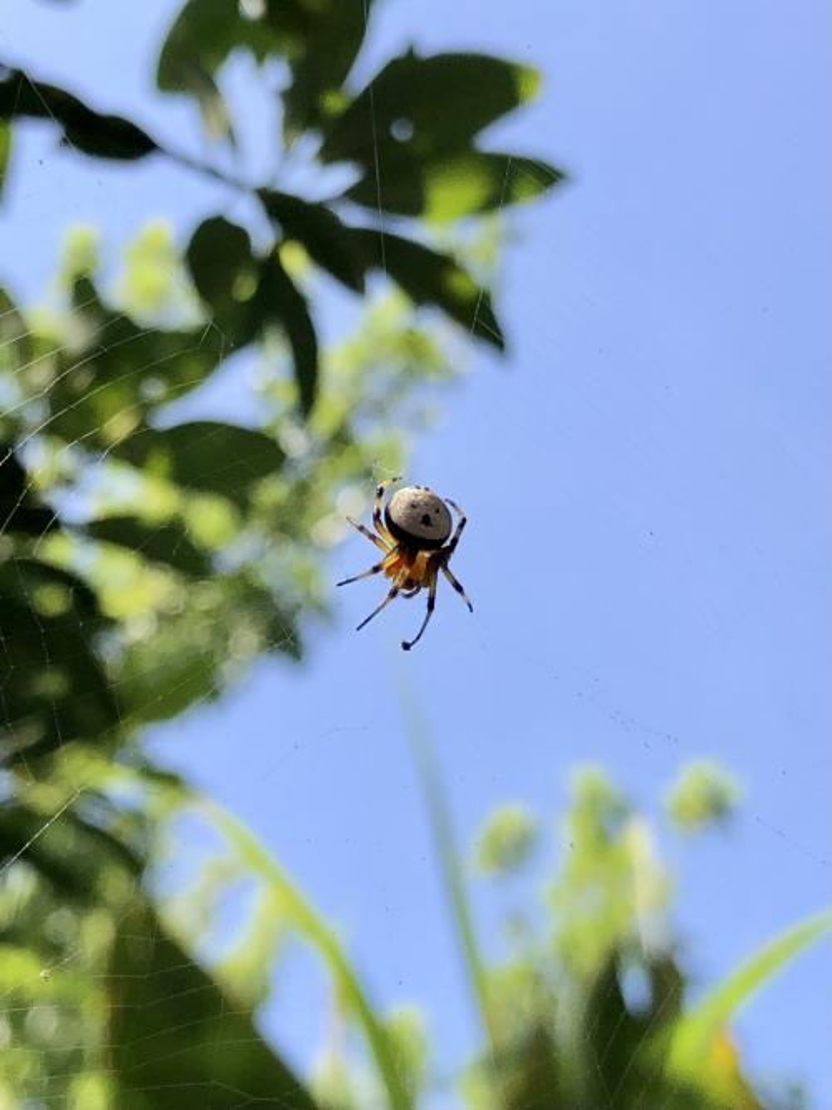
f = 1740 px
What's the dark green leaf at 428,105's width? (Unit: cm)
3
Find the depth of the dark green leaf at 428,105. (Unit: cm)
55
